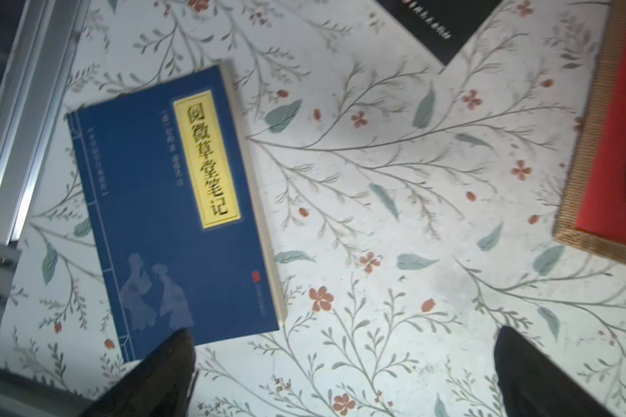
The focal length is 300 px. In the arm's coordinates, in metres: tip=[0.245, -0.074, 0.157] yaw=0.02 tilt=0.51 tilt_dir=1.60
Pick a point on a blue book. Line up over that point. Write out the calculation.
Blue book: pixel (159, 145)
Going straight down, the gripper lands at: (342, 248)
Offset right in the image ≈ -0.137 m
Offset up in the image ≈ 0.074 m
Image right, in the arm's axes = (cos(yaw), sin(yaw)) = (cos(0.02), sin(0.02)) = (1.000, 0.020)
Image up, in the arm's axes = (-sin(yaw), cos(yaw)) = (-0.020, 1.000)
Move = offset right × image right + offset up × image up = -0.137 × (1.000, 0.020) + 0.074 × (-0.020, 1.000) = (-0.138, 0.071) m
Target = tip + move = (0.245, -0.074) + (-0.138, 0.071) = (0.107, -0.003) m
Length of the move = √((-0.138)² + 0.071²) = 0.155 m
Lined up to begin with (within 0.02 m)? 0.155 ≥ 0.02, so no
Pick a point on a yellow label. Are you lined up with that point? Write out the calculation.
Yellow label: pixel (211, 177)
Going straight down, the gripper lands at: (342, 248)
Offset right in the image ≈ -0.096 m
Offset up in the image ≈ 0.051 m
Image right, in the arm's axes = (cos(yaw), sin(yaw)) = (cos(0.02), sin(0.02)) = (1.000, 0.020)
Image up, in the arm's axes = (-sin(yaw), cos(yaw)) = (-0.020, 1.000)
Move = offset right × image right + offset up × image up = -0.096 × (1.000, 0.020) + 0.051 × (-0.020, 1.000) = (-0.097, 0.049) m
Target = tip + move = (0.245, -0.074) + (-0.097, 0.049) = (0.148, -0.025) m
Length of the move = √((-0.097)² + 0.049²) = 0.109 m
Lined up (within 0.02 m)? 0.109 ≥ 0.02, so no
